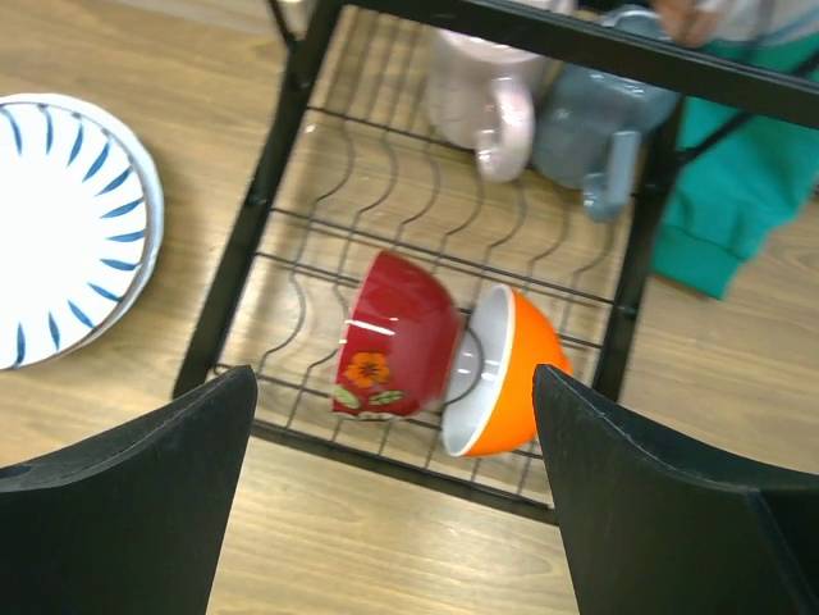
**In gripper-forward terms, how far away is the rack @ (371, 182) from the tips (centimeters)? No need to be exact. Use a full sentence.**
Measured along the approach axis, the fingertips are short of the rack @ (371, 182) by 27 centimeters.

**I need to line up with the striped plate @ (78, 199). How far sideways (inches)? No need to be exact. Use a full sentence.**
Measured sideways from the fingers, the position of the striped plate @ (78, 199) is 10 inches to the left.

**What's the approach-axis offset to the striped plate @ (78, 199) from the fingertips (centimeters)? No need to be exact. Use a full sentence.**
Depth-wise, along the approach, the striped plate @ (78, 199) lies in front of the fingers by 23 centimeters.

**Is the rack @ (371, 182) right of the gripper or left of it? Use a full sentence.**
The lateral correction needed for the rack @ (371, 182) is to the left.

